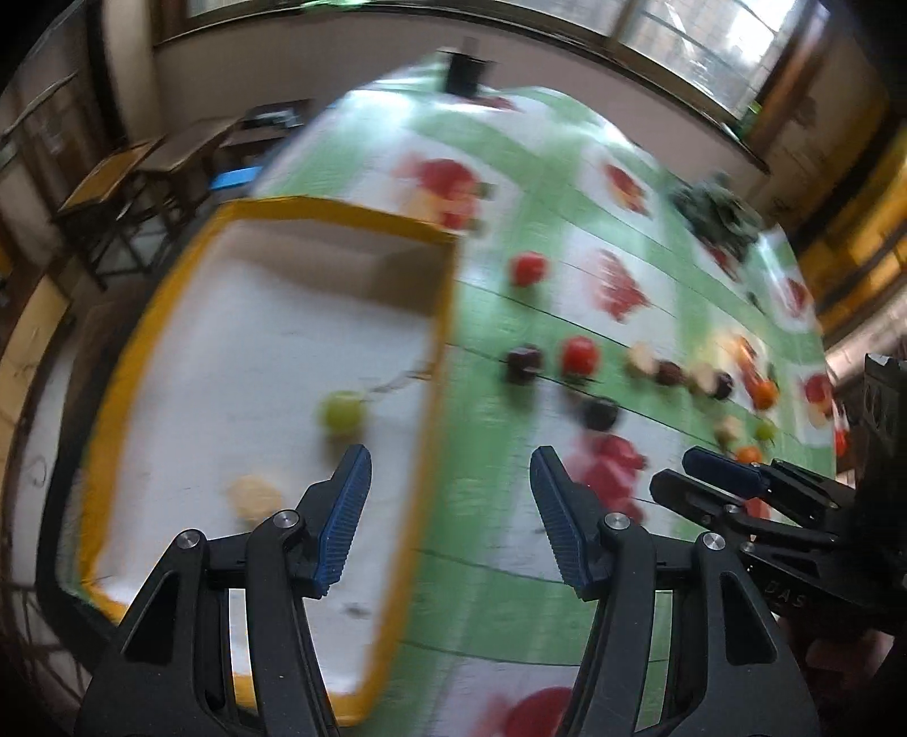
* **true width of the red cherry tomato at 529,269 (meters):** 0.03
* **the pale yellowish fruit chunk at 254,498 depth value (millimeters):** 156
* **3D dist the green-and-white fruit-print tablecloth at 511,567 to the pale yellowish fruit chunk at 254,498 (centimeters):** 15
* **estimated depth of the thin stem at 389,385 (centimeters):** 22
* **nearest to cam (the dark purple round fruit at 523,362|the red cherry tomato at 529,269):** dark purple round fruit
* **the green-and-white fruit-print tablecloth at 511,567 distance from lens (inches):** 7
